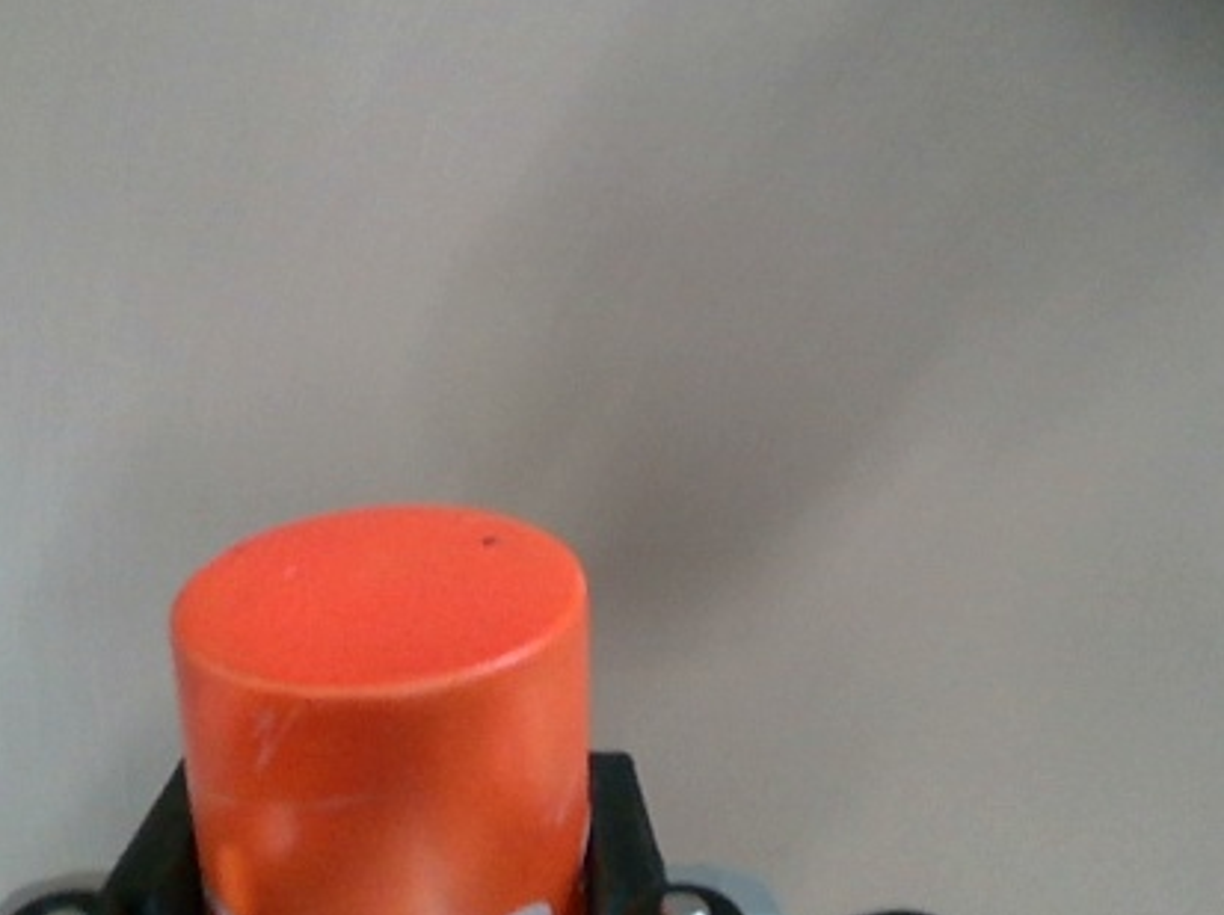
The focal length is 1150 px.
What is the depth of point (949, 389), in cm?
22.6
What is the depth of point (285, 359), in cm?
22.1
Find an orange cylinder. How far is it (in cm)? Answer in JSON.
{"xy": [383, 664], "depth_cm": 11.2}
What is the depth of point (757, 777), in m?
0.24
